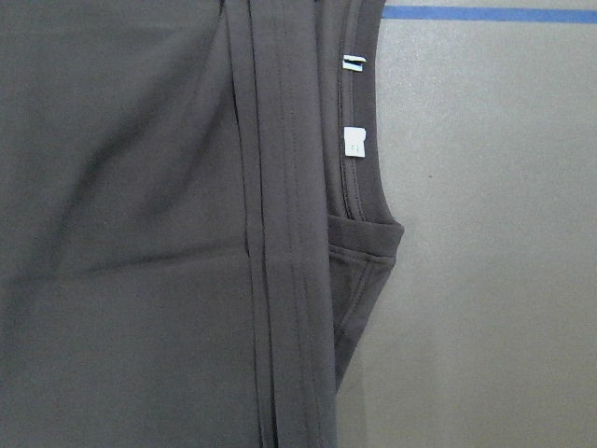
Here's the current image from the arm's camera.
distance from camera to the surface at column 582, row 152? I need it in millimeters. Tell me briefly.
Depth: 262 millimeters.
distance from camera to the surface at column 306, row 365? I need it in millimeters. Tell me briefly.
Depth: 232 millimeters.
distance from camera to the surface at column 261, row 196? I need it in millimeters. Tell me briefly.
Depth: 253 millimeters.
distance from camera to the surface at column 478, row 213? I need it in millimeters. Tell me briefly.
Depth: 253 millimeters.
